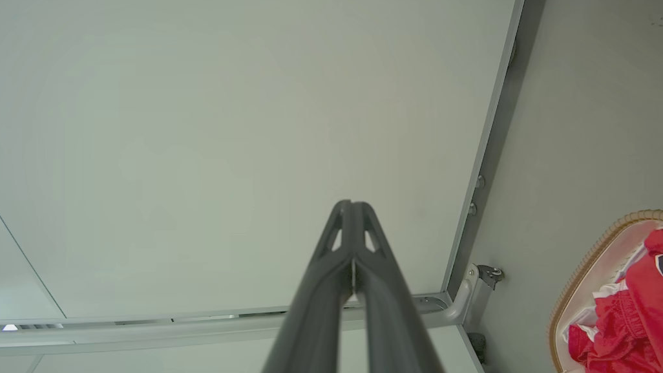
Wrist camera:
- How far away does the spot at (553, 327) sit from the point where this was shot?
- It's roughly 44.6 cm from the lens.
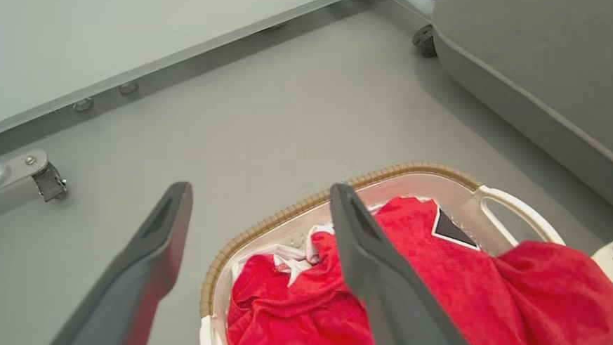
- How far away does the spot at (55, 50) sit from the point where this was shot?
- It's roughly 47.2 cm from the lens.
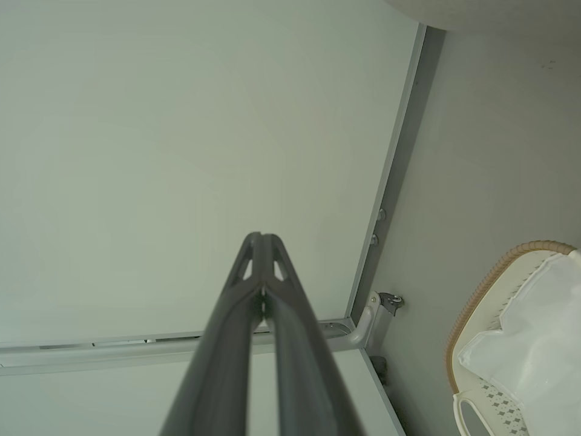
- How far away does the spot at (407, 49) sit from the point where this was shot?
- It's roughly 65.5 cm from the lens.
